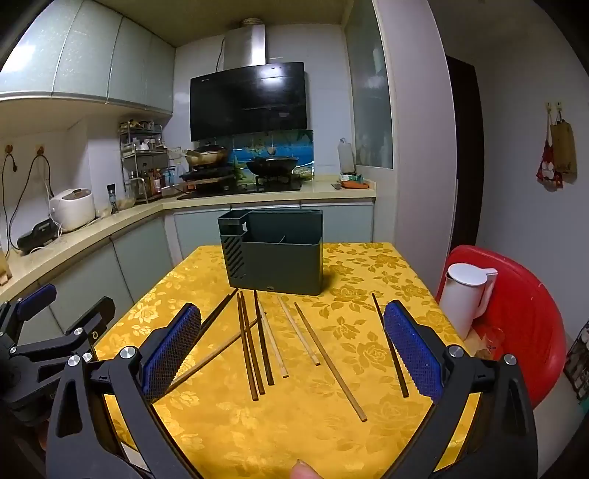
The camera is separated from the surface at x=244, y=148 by 156 cm.
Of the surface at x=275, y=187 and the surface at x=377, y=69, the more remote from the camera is the surface at x=275, y=187.
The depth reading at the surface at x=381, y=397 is 22 cm.
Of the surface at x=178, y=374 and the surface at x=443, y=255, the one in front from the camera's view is the surface at x=178, y=374.
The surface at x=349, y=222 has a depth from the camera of 115 cm.
